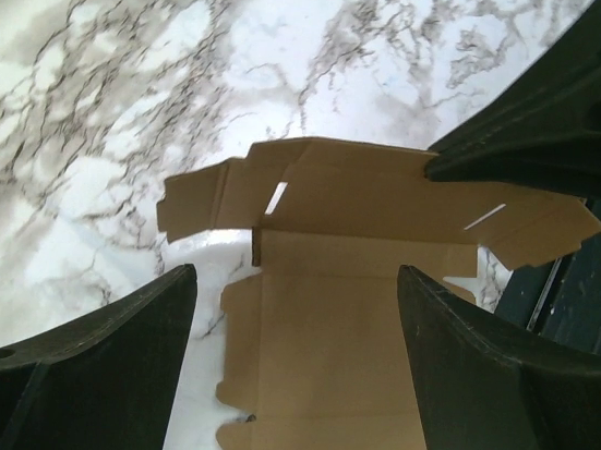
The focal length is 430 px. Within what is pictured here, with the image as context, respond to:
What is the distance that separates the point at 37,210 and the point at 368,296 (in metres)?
0.201

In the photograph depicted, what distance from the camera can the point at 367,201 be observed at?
21.9cm

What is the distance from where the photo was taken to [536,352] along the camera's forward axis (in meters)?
0.074

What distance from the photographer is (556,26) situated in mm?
384

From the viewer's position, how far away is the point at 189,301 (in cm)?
14.2

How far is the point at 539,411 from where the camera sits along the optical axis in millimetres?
57

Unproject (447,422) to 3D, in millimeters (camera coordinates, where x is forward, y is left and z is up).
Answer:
(96, -34, -45)

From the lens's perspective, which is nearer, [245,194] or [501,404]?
[501,404]

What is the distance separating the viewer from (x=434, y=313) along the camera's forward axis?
105mm

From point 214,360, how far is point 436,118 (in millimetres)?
236

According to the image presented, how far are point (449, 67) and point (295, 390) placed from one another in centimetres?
27.4

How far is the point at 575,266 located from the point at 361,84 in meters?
0.212

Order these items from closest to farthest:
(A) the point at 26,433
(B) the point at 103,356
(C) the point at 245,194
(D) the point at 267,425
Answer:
(A) the point at 26,433 < (B) the point at 103,356 < (C) the point at 245,194 < (D) the point at 267,425

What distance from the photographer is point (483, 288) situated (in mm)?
292

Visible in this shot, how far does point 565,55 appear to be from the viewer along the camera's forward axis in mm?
124

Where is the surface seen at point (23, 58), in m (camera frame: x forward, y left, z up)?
(0.270, 0.174, 0.105)

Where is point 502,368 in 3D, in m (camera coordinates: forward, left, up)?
(0.068, -0.033, -0.023)

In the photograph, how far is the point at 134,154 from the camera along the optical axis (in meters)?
0.268

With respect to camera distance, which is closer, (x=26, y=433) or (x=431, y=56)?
(x=26, y=433)

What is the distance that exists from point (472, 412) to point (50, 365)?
0.247 feet

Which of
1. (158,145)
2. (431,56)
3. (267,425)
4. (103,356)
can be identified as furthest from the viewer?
(431,56)

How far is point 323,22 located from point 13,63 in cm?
21.3

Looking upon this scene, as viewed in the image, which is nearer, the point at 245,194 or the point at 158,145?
the point at 245,194
